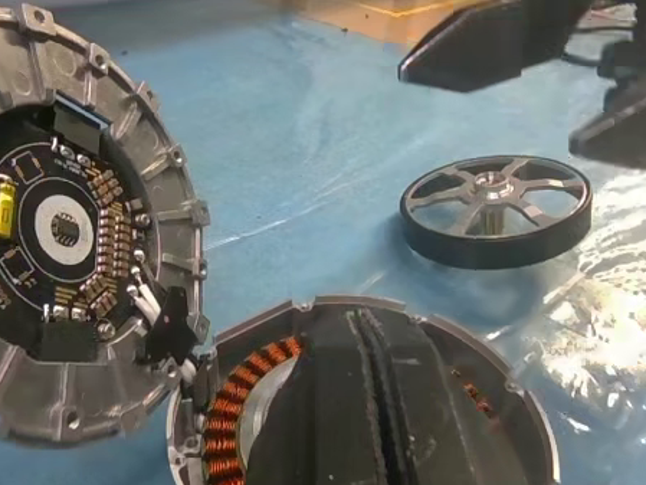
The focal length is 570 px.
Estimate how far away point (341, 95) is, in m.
0.43
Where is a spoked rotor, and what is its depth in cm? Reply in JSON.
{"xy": [497, 203], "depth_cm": 24.0}
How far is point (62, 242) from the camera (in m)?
0.12
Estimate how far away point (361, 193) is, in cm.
30.6
